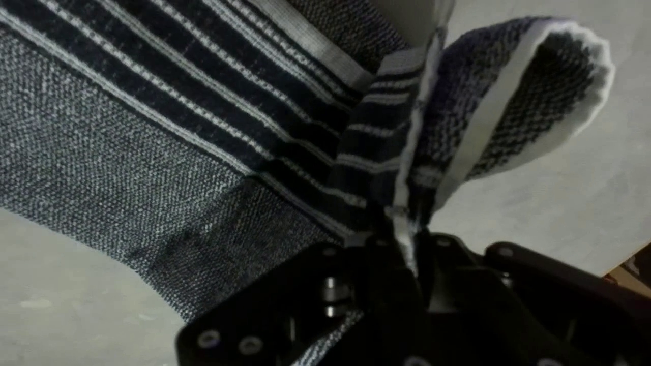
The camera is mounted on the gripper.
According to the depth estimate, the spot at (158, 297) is 0.349 metres from the camera.
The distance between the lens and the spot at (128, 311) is 0.353 metres.
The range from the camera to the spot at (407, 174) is 0.151 metres.
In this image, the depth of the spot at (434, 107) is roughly 0.149 metres.
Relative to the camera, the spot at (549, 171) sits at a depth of 0.362 metres.
